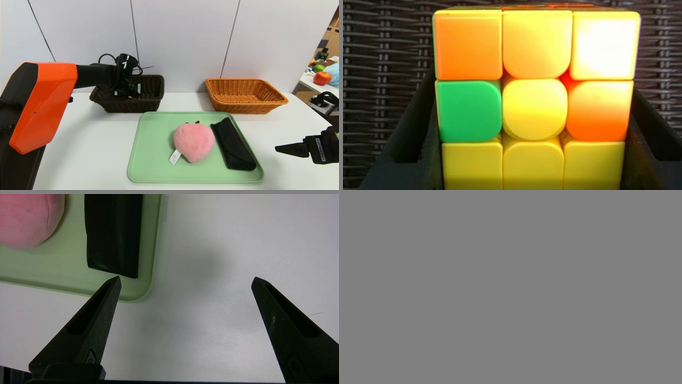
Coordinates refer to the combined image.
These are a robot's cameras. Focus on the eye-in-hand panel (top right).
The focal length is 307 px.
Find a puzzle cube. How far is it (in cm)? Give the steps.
Pixel: (534, 109)
Edges: (502, 109), (567, 109)
Size in pixels = 567 - 502 = 65 px
Physical size: about 2.0 cm
Depth = focal length * physical size / size in pixels = 307 * 2.0 / 65 = 9.4 cm
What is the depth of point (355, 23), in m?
0.16
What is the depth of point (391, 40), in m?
0.16
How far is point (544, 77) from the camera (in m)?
0.09
